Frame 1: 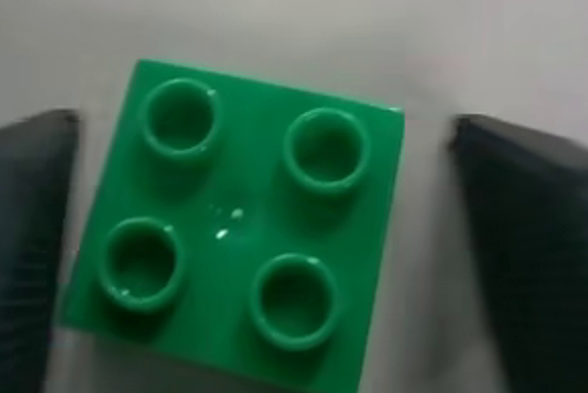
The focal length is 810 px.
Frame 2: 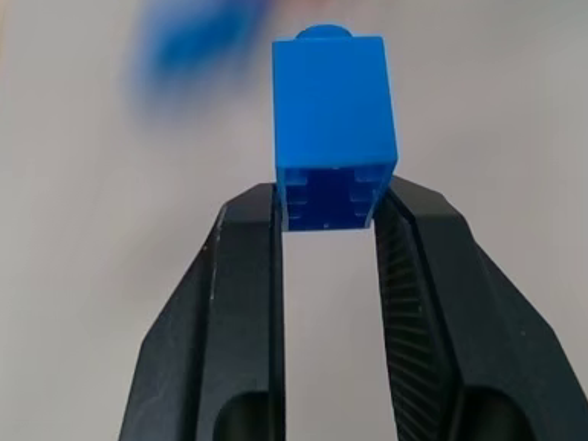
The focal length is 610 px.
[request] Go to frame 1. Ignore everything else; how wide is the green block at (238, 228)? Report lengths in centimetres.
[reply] 3.3 centimeters.
